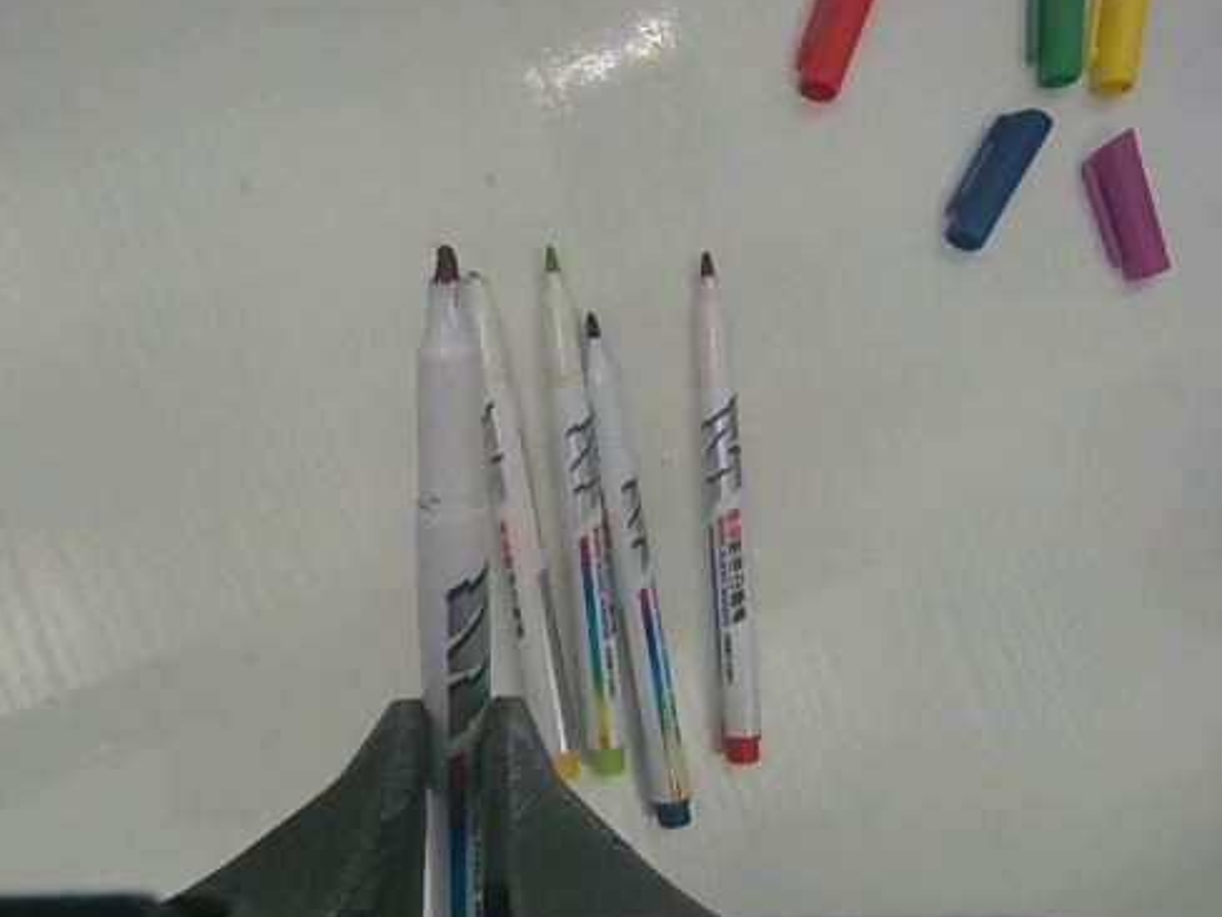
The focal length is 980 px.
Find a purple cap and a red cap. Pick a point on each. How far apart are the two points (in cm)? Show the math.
Purple cap: at (1115, 174), depth ≈ 27.7 cm
Red cap: at (832, 36), depth ≈ 25.6 cm
Gap in the image plane ≈ 9.3 cm
Depth gap = 27.7 - 25.6 = 2.1 cm
Total distance = √(gap in the image plane² + depth gap²) = √(9.3² + 2.1²) = 9.5 cm
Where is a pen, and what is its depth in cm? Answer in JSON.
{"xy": [454, 479], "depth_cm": 12.7}
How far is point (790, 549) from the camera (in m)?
0.267
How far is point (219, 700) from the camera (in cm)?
23.6
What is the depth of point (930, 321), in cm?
27.4
